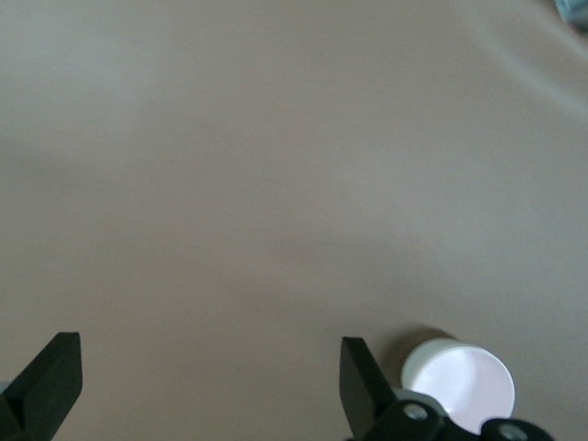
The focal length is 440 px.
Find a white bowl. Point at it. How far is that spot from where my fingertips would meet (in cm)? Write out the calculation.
Where the fingertips would meet: at (211, 361), depth ≈ 16.4 cm
White bowl: at (466, 377), depth ≈ 51.1 cm
Ahead = object depth − fingertip depth = 51.1 − 16.4 = 34.7 cm
Right of the fingertips ≈ 27.7 cm
Down from the fingertips ≈ 15.2 cm
Distance = √(ahead² + right² + down²) = √(34.7² + 27.7² + 15.2²) = 46.9 cm
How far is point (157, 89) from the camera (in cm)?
49.9
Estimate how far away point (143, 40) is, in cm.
49.4
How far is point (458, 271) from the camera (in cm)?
52.9
